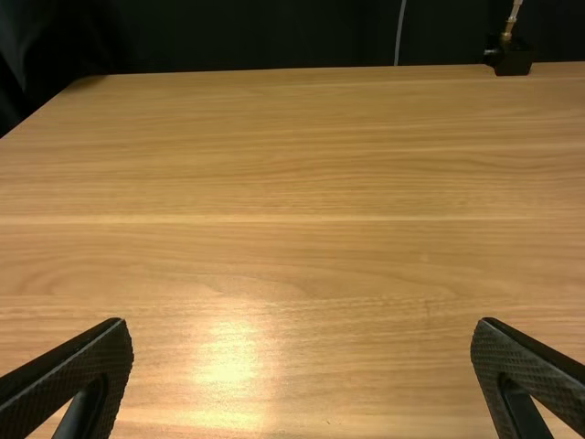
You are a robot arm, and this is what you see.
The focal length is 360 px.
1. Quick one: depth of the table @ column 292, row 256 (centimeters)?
In this image, the depth of the table @ column 292, row 256 is roughly 28.2 cm.
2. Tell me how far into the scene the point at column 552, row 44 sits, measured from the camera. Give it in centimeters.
Judging by eye, the point at column 552, row 44 is 56.3 cm from the camera.
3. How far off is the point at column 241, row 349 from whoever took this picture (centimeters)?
The point at column 241, row 349 sits 22.6 cm from the camera.
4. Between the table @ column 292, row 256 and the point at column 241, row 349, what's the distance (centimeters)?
The distance from the table @ column 292, row 256 to the point at column 241, row 349 is 8.3 cm.
